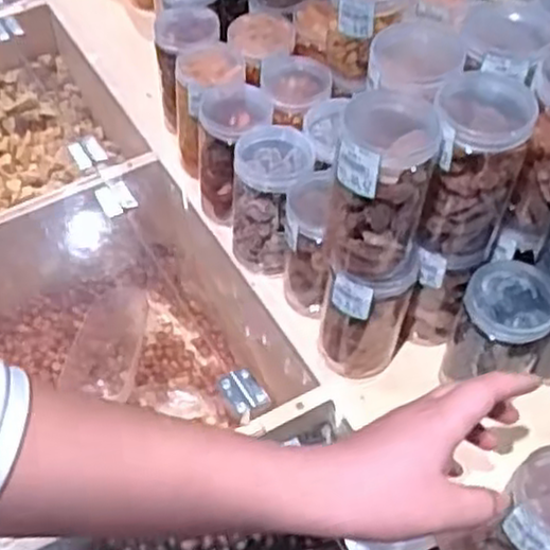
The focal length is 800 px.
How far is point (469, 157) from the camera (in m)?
0.55
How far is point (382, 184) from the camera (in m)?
0.53
